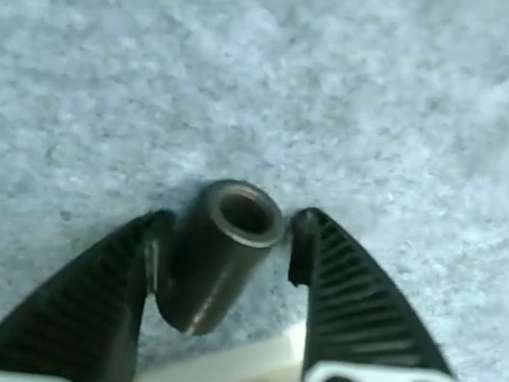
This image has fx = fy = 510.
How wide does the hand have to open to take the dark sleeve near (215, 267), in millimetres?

I'd say 20 mm.

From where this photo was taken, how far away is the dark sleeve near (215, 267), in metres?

It's roughly 0.103 m from the lens.

